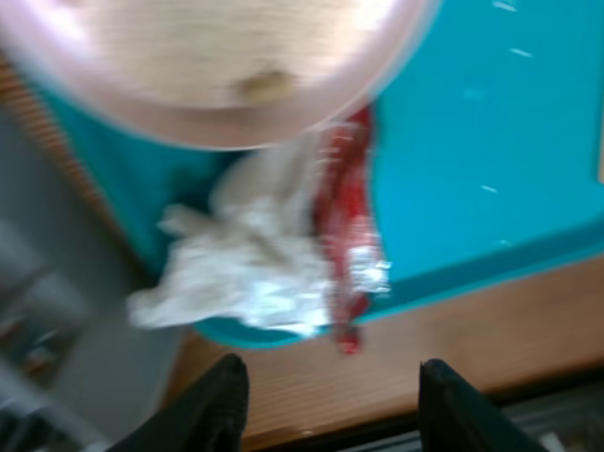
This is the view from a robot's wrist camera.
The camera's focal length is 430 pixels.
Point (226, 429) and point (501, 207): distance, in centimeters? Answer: Best guess: 22.5 cm.
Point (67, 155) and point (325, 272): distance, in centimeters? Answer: Best guess: 14.5 cm.
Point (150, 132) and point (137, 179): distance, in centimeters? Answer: Best guess: 4.0 cm.
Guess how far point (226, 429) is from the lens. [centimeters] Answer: Looks like 8.0 cm.
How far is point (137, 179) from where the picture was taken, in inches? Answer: Point (137, 179) sits about 9.0 in away.
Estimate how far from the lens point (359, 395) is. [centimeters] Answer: Maybe 34.5 cm.
